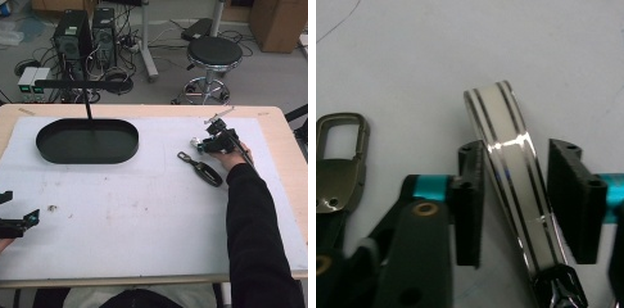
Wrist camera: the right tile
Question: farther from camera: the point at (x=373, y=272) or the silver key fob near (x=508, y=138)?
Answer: The silver key fob near (x=508, y=138).

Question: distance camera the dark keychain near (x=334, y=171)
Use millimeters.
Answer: 108 mm.

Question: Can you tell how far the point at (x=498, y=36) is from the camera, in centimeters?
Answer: 13.7 cm.

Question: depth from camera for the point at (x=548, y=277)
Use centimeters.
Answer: 9.2 cm.

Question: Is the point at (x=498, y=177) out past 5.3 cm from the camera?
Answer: Yes.

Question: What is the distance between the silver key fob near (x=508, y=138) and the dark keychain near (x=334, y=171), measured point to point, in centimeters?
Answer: 6.6 cm.

